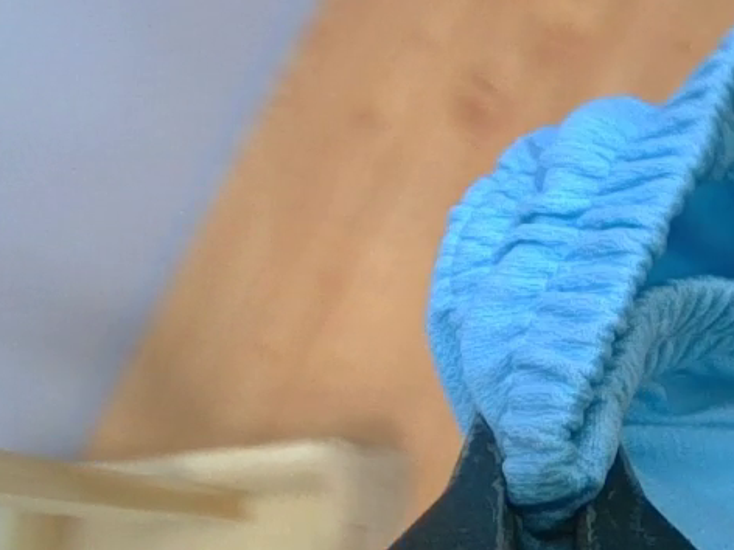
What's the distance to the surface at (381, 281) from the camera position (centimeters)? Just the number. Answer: 58.8
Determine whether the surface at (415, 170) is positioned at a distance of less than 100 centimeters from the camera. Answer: yep
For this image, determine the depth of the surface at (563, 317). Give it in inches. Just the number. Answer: 4.6
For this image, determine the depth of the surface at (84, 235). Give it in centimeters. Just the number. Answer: 62.3
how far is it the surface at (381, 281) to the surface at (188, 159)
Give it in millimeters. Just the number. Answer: 155
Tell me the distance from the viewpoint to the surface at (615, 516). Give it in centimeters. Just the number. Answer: 9.8
